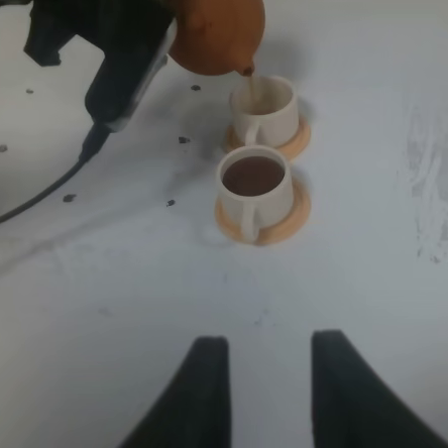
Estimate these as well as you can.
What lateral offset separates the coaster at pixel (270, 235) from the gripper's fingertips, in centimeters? 1.8 cm right
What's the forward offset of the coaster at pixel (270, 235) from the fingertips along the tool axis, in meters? Approx. 0.303 m
